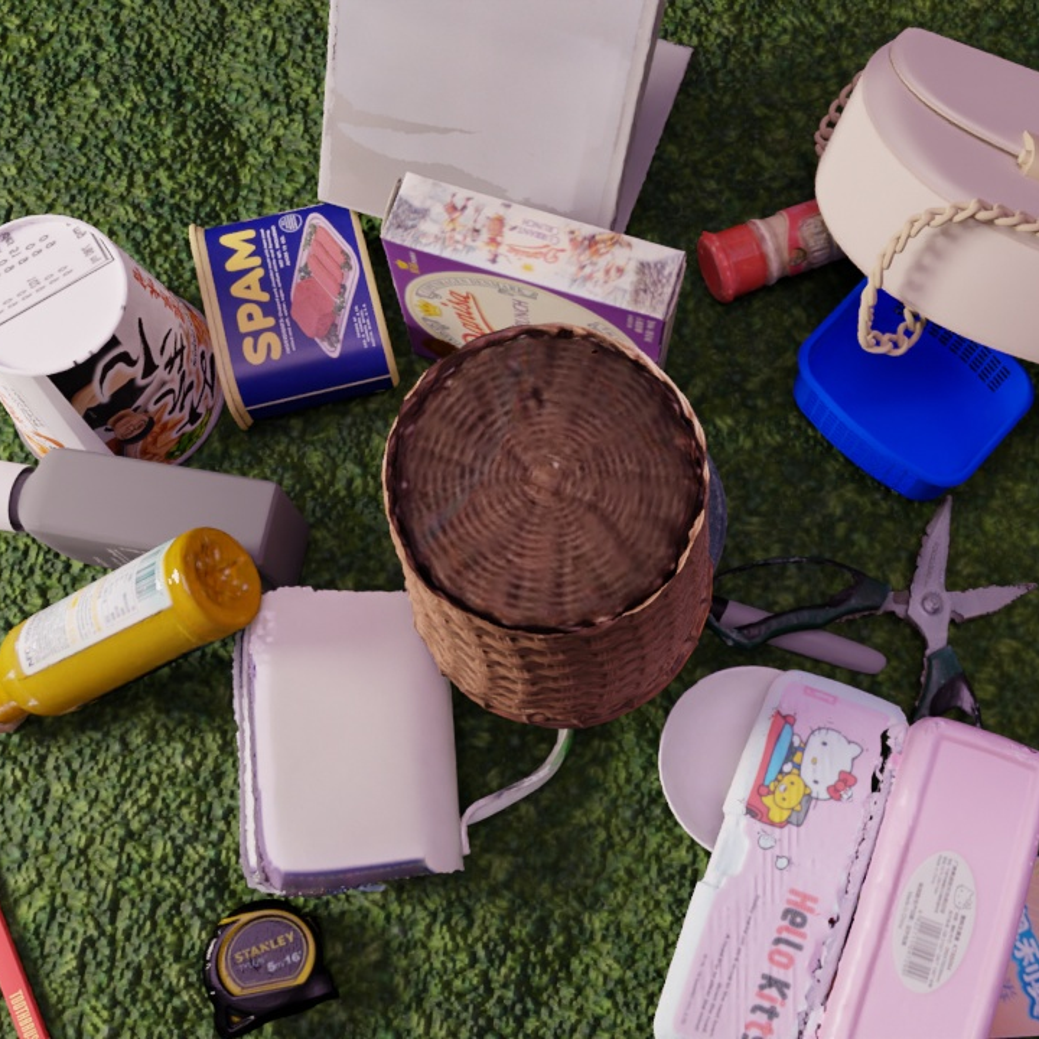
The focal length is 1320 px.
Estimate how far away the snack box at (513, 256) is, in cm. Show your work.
Edges: (381, 241), (673, 322)
True size ≈ 16.1 cm
Apparent size = √((673 − 381)² + (322 − 241)²) = 303 px
Distance = focal length × true size / apparent size = 1320 × 16.1 / 303 = 70.1 cm
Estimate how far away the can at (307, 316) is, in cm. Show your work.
Edges: (272, 214), (319, 405)
True size ≈ 11.1 cm
Apparent size = √((319 − 272)² + (405 − 214)²) = 197 px
Distance = focal length × true size / apparent size = 1320 × 11.1 / 197 = 74.4 cm
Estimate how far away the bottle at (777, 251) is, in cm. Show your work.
Edges: (702, 276), (826, 225)
True size ≈ 7.8 cm
Apparent size = √((826 − 702)² + (276 − 225)²) = 134 px
Distance = focal length × true size / apparent size = 1320 × 7.8 / 134 = 76.8 cm
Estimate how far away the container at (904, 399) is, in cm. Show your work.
Edges: (823, 320), (987, 457)
True size ≈ 11.9 cm
Apparent size = √((987 − 823)² + (457 − 320)²) = 214 px
Distance = focal length × true size / apparent size = 1320 × 11.9 / 214 = 73.4 cm
